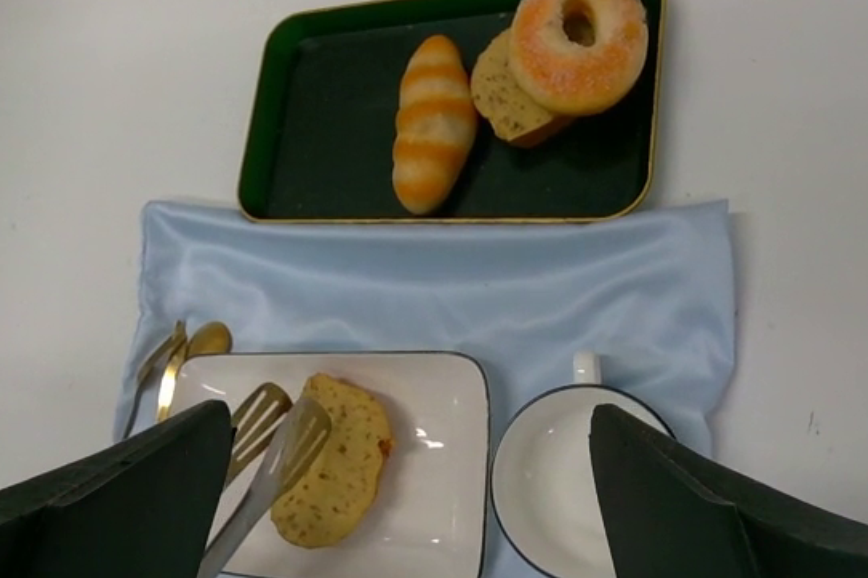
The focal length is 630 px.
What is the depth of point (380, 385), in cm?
42.2
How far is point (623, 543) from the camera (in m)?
0.120
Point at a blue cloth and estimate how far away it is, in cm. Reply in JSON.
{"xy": [636, 289], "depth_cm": 37.9}
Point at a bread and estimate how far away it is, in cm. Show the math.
Position in the image: (324, 508)
Endpoints: (313, 546), (356, 387)
Apparent size = sqrt((356 - 313)**2 + (546 - 387)**2) = 165 px
True size ~ 10.7 cm
Distance = focal length * true size / apparent size = 630 * 10.7 / 165 = 40.9 cm
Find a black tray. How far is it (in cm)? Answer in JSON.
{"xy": [319, 136], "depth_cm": 50.7}
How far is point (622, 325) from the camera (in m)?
0.382
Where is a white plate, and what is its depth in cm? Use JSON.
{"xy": [415, 548], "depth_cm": 39.5}
